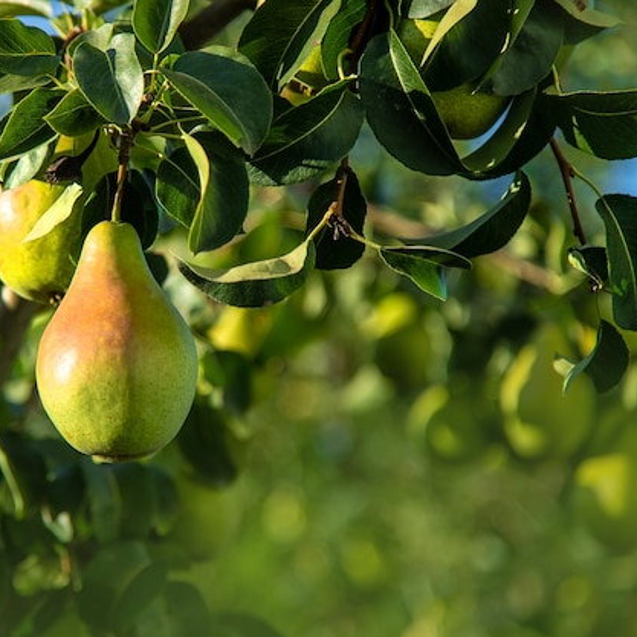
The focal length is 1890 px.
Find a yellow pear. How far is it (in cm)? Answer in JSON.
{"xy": [115, 353], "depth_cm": 79.9}
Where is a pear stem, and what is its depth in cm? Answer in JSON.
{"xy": [121, 173], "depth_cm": 84.6}
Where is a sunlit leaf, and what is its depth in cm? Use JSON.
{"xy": [254, 278], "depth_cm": 79.9}
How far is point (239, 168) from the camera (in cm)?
80.6
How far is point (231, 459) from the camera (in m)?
1.25
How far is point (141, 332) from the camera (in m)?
0.81
